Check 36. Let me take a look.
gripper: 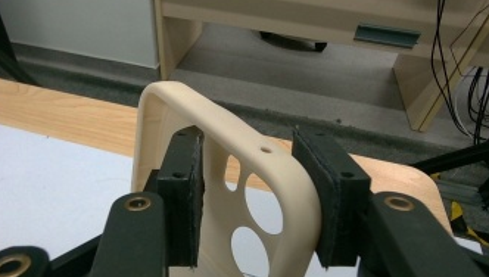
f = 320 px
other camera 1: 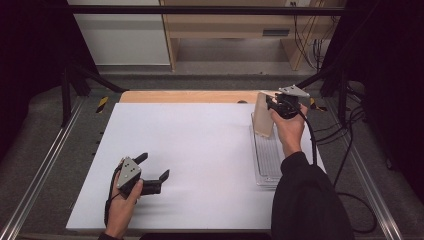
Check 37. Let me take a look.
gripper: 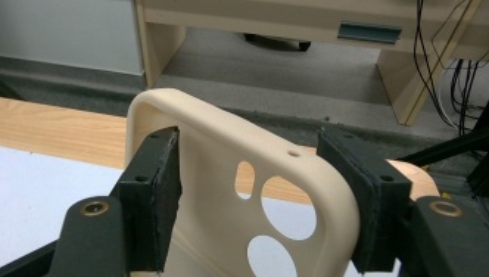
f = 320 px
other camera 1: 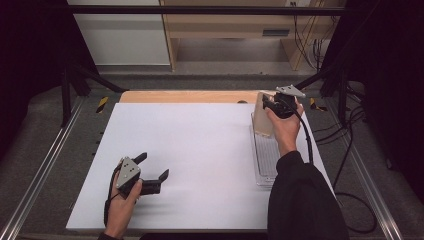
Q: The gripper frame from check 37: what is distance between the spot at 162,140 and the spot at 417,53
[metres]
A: 1.33
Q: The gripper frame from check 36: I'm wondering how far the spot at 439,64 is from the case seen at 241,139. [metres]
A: 1.35
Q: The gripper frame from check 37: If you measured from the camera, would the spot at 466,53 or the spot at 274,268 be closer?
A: spot at 274,268
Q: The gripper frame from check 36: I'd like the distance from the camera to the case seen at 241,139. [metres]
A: 0.09
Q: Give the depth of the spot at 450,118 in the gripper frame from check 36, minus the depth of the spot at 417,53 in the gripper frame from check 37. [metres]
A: 0.33
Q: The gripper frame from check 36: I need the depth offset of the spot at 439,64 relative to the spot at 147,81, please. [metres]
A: -0.31
